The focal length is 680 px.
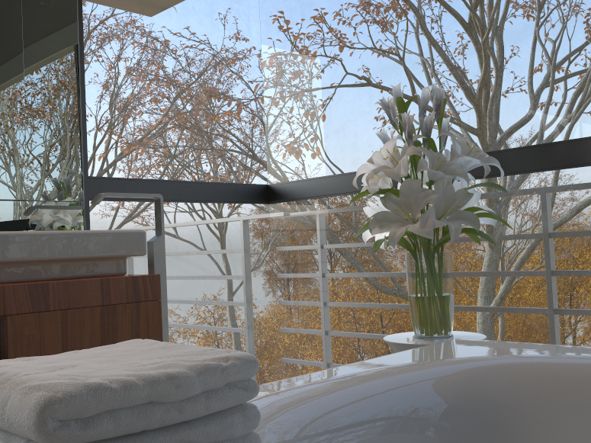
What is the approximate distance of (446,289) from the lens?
204cm

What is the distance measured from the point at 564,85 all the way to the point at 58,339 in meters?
17.4

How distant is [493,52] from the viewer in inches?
541

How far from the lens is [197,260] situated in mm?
5391

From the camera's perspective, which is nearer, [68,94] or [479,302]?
[68,94]

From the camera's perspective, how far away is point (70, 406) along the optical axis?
69 cm

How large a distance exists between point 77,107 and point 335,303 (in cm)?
541

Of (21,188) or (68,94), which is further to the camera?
(68,94)

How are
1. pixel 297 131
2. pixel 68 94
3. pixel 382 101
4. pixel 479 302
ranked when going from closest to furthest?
pixel 382 101 < pixel 68 94 < pixel 297 131 < pixel 479 302

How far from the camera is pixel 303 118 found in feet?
18.7

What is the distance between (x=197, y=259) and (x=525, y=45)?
9.40 feet

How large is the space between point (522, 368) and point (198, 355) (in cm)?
88

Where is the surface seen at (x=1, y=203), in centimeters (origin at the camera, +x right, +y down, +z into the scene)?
(-101, -6, 227)

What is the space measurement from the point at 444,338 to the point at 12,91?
1657 millimetres

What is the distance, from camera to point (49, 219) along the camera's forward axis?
2394mm

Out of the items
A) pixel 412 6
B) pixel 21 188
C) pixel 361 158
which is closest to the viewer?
pixel 21 188

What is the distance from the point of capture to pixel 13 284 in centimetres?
182

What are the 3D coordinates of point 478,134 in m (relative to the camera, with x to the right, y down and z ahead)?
(3.70, -1.76, 13.89)

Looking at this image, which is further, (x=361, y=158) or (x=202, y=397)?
(x=361, y=158)

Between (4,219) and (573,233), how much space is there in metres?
4.71

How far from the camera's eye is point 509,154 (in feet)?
7.86

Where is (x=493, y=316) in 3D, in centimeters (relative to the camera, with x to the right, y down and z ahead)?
(410, 196, 1424)

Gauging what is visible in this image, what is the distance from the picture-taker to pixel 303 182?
10.1ft
